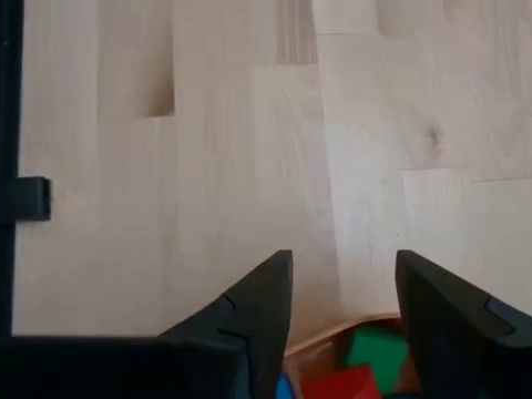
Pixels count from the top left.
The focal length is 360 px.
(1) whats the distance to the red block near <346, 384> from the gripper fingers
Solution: 4.2 inches from the fingertips.
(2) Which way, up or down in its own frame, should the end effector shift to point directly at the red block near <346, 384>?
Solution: The gripper should go down.
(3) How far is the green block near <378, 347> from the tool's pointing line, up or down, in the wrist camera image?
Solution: 3.2 inches down relative to the gripper axis.
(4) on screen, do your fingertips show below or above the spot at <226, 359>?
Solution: In the image, the fingertips are above the spot at <226, 359>.
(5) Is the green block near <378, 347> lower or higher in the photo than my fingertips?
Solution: In the photo, the green block near <378, 347> appears lower than the fingertips.
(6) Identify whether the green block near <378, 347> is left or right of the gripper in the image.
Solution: Right for the green block near <378, 347>.
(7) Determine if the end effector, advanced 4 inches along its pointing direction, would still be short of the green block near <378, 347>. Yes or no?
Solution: no
